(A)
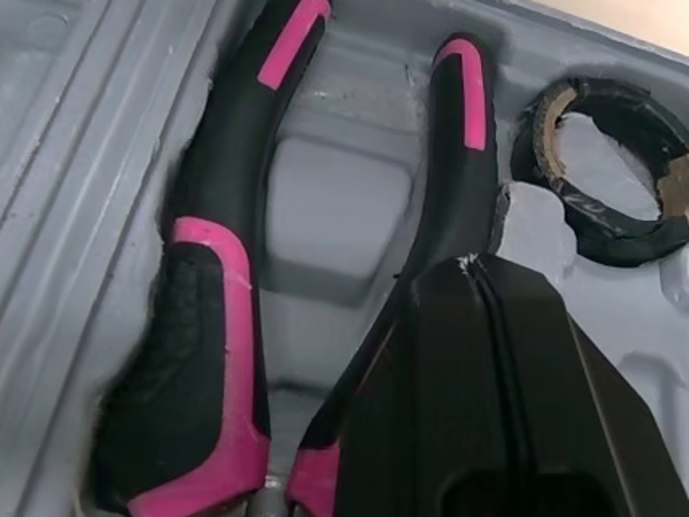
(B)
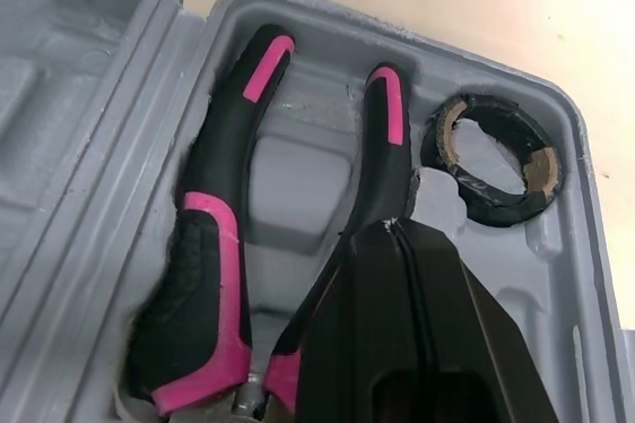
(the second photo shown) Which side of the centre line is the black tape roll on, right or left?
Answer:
right
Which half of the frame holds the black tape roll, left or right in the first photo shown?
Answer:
right
